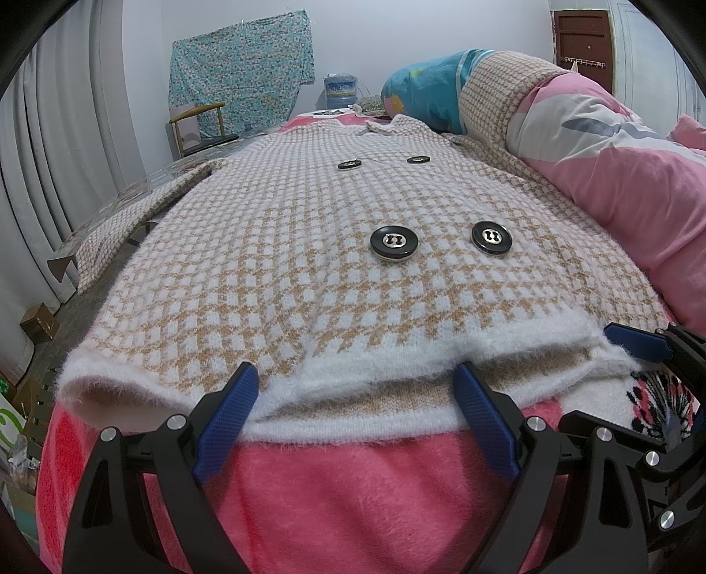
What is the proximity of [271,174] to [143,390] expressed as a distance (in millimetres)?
252

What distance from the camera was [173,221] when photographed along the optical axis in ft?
0.617

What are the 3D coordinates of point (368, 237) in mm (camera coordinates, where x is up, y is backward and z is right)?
(33, -151, 10)

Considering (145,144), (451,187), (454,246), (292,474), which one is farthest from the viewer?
(145,144)

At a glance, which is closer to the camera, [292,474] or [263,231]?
[292,474]

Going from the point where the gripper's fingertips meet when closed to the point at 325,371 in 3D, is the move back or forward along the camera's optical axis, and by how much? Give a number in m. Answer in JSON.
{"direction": "back", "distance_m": 0.032}

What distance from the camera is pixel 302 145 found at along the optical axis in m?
0.372

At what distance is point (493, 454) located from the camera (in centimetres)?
6.6

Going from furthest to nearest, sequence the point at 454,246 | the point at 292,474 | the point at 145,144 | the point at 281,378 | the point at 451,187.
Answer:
1. the point at 145,144
2. the point at 451,187
3. the point at 454,246
4. the point at 281,378
5. the point at 292,474

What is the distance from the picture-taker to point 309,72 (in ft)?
5.286

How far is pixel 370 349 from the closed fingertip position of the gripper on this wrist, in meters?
0.031

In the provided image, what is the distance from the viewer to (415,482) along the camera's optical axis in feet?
0.245

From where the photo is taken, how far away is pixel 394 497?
0.069m

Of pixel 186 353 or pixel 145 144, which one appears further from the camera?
pixel 145 144

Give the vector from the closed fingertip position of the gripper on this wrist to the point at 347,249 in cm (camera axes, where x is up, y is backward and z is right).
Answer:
(6.0, -1.5, -0.1)

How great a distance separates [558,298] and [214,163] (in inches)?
15.20

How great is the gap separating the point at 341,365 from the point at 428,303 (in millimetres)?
47

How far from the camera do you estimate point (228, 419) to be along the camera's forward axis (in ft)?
0.256

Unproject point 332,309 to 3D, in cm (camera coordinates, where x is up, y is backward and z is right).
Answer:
(-0.6, -12.0, -0.8)

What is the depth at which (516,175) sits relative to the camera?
30.0 centimetres

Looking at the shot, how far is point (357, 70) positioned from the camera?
5.182ft

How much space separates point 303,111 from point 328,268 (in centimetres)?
232.5

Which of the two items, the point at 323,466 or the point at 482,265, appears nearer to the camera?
the point at 323,466

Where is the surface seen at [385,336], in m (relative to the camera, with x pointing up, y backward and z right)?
(-0.016, -0.108, 0.014)

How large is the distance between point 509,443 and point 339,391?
0.062 m

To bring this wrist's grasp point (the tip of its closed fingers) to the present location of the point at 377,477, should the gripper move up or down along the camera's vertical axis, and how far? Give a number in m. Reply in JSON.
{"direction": "down", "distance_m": 0.026}

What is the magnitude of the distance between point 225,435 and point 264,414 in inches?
0.85
